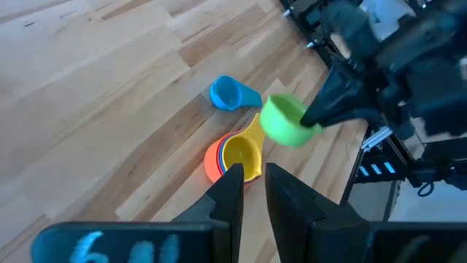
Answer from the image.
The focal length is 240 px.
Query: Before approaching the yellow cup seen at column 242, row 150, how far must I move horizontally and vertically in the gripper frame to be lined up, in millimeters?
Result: The gripper should go 2 mm to the right and 105 mm down.
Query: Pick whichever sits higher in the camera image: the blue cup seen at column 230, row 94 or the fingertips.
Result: In the camera image, the blue cup seen at column 230, row 94 appears higher than the fingertips.
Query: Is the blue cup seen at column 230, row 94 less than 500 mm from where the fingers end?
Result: yes
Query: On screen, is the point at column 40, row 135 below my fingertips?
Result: No.
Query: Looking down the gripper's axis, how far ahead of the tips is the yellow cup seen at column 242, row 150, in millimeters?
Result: Close to 261 mm.
